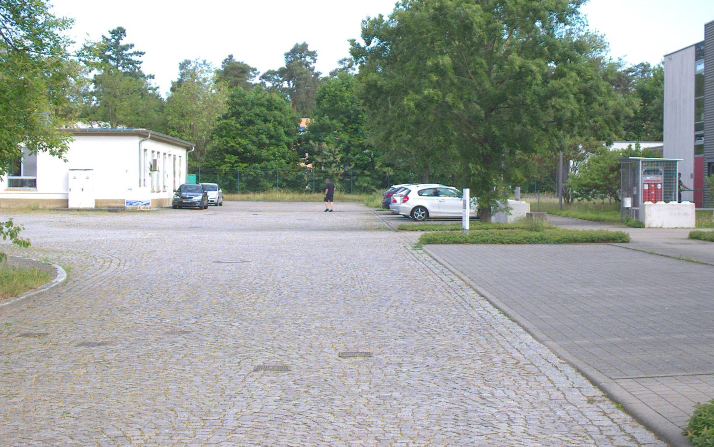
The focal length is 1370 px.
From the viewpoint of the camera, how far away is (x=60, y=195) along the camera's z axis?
72316 millimetres

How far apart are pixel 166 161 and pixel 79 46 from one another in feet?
198

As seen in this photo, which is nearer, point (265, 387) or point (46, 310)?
point (265, 387)

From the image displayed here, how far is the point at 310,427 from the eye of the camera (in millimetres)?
9073

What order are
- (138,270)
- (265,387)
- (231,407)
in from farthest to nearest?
(138,270) > (265,387) > (231,407)

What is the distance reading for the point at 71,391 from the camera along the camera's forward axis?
10499 millimetres

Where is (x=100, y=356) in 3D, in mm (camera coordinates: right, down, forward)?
(-2339, 1202, 12494)

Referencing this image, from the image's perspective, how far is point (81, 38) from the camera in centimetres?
1626

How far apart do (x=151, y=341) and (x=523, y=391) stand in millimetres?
4455

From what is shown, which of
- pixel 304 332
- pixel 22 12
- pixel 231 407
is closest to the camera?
pixel 231 407

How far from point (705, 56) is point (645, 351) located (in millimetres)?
54476

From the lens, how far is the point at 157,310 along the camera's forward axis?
1706 cm

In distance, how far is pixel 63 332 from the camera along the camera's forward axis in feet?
47.6

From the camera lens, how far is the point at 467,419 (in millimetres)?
9465

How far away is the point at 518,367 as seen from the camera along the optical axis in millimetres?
12110

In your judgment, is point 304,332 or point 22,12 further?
point 22,12

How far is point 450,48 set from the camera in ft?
137

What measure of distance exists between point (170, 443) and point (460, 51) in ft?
114

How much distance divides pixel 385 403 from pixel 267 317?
6018mm

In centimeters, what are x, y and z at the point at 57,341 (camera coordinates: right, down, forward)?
(-299, 117, 1369)

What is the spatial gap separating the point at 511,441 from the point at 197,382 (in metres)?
3.21

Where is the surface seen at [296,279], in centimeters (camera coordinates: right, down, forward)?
(-100, 92, 2245)
